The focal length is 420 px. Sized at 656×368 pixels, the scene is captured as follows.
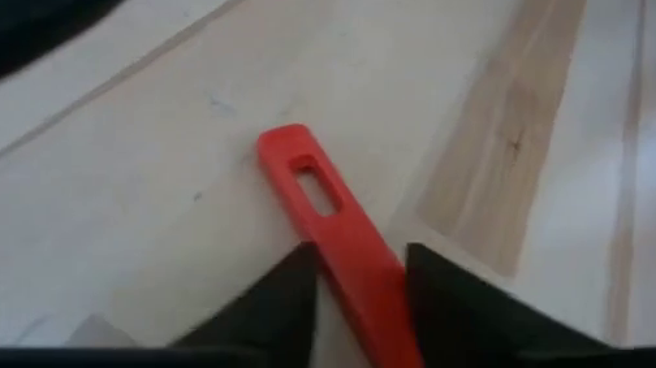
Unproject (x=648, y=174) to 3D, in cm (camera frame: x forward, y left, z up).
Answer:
(12.1, -9.2, 0.3)

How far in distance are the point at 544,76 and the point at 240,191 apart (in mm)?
101

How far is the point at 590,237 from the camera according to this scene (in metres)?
0.10

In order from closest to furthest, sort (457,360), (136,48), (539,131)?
(457,360) < (136,48) < (539,131)

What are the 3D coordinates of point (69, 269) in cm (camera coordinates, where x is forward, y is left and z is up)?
(6.9, 4.3, -1.4)

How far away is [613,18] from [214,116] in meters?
0.16

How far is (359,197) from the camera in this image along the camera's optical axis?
3.40 inches

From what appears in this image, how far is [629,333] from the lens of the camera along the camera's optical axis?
0.304 feet

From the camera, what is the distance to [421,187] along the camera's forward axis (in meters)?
0.09

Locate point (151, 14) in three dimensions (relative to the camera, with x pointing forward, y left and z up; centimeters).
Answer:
(9.6, 4.0, 3.9)

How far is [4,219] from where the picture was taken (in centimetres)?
7.0

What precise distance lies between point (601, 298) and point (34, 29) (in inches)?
5.42

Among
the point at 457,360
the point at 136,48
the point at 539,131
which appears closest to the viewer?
the point at 457,360

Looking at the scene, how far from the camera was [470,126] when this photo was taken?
4.19 inches

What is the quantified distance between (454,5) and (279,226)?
93 millimetres

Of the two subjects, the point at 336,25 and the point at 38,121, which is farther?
the point at 336,25

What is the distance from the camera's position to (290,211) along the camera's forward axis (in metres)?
0.08

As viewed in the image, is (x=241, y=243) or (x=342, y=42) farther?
(x=342, y=42)

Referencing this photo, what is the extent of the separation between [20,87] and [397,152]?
7.8cm

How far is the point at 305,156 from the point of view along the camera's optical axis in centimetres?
8.6

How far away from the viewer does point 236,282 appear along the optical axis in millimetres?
72

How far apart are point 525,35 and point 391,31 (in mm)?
50
